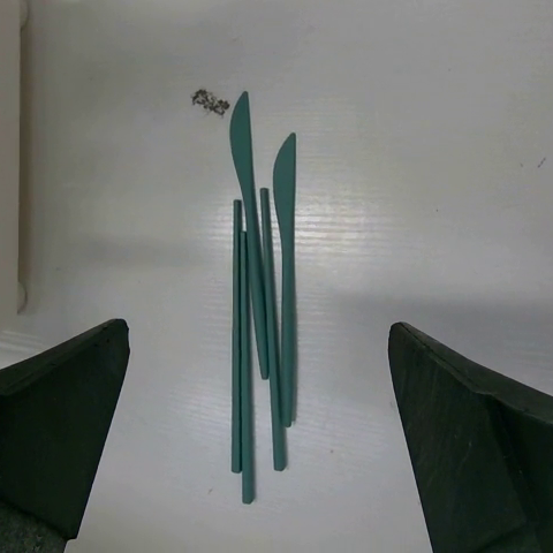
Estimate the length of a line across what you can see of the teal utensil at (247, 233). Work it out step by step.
True span ≈ 17.1 cm
Edges: (237, 101), (258, 358)
Span in the image = √((258 - 237)² + (358 - 101)²) = 258 px
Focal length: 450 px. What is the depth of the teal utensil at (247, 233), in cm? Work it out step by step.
Depth = focal length · true span / span in the image = 450 · 17.1 / 258 = 29.8 cm
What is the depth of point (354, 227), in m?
0.28
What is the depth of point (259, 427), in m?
0.31
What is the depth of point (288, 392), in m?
0.30
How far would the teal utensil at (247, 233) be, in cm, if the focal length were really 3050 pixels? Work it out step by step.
Depth = focal length · true span / span in the image = 3050 · 17.1 / 258 = 202.2 cm
